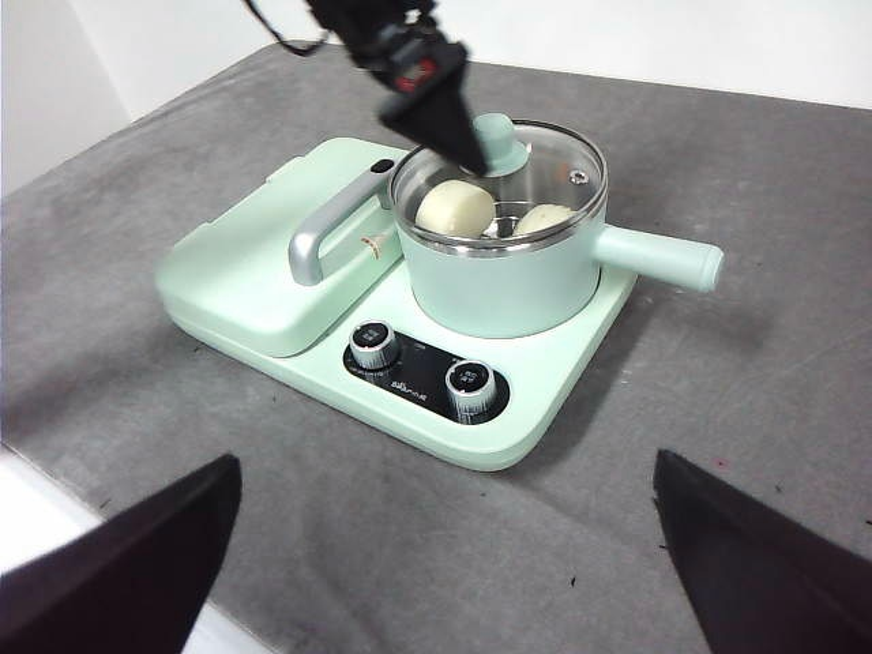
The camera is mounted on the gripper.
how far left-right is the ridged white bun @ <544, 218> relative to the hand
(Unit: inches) Right by 2.7 in.
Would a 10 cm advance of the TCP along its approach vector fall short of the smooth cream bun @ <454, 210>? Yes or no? Yes.
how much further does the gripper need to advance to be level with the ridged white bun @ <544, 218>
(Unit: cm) Approx. 32.3 cm.
